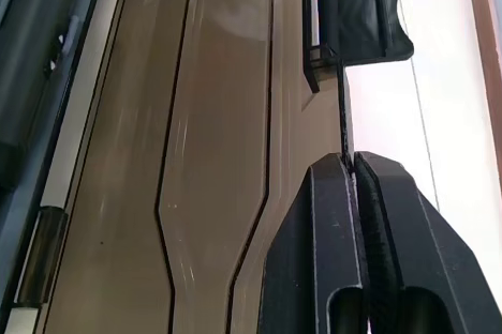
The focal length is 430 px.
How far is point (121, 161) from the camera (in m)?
0.145
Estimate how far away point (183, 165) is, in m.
0.145
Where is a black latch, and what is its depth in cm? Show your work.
Pixel: (39, 272)
Edge pixels: (30, 307), (57, 208)
Span in pixels = sqrt((57 - 30)**2 + (307 - 208)**2) = 103 px
Real span ~ 2.9 cm
Distance = focal length * real span / span in pixels = 430 * 2.9 / 103 = 12.1 cm
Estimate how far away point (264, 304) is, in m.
0.060
